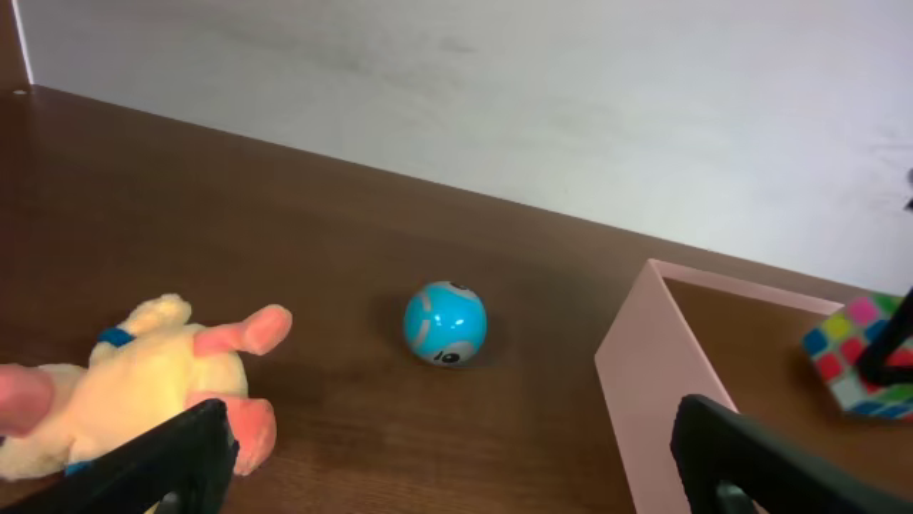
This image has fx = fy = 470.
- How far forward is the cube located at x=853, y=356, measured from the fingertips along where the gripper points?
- Approximately 164 mm.
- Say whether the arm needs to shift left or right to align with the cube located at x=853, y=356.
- It's right for the cube located at x=853, y=356.
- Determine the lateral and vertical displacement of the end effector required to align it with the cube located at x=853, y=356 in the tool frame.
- It's 252 mm to the right and 112 mm down in the gripper's frame.
